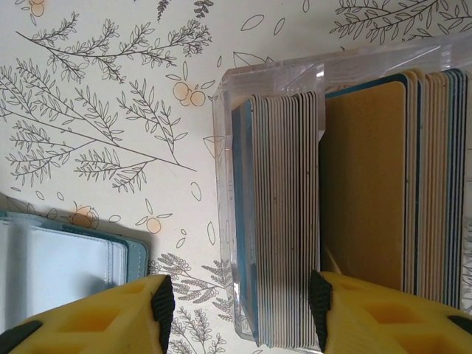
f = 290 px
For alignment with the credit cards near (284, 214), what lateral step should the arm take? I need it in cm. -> 1.3 centimetres to the right
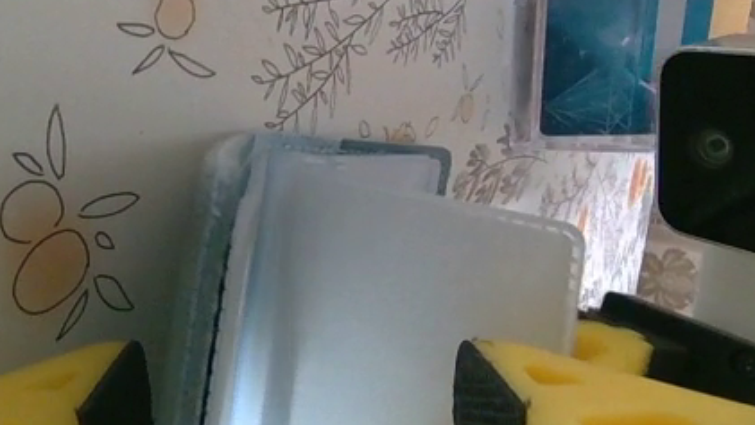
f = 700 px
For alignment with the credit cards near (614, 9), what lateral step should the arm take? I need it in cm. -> 10.6 centimetres to the right
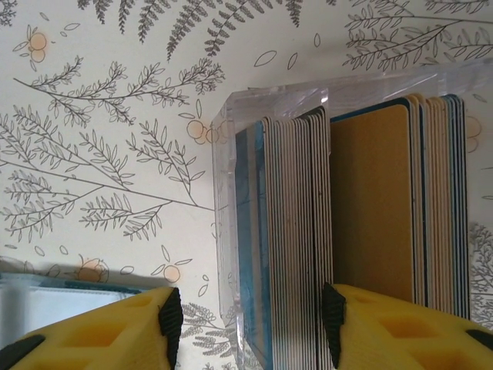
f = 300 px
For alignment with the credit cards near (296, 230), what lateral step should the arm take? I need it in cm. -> 1.4 centimetres to the right
